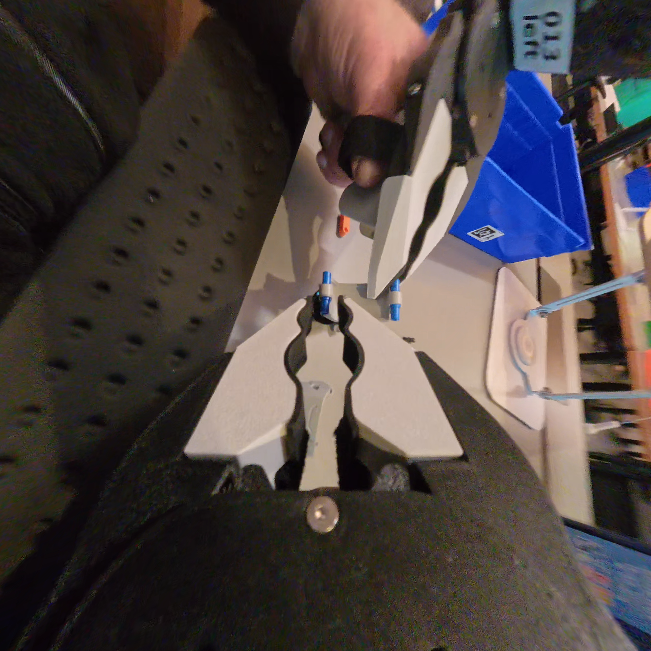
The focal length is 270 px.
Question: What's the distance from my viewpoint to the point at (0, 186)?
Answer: 9.1cm

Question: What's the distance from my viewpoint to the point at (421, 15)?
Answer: 38.9cm

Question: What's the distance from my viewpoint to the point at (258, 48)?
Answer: 22.4cm

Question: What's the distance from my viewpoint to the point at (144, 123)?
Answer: 16.9cm

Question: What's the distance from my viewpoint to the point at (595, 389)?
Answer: 157.5cm

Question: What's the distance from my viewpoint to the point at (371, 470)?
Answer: 7.5cm

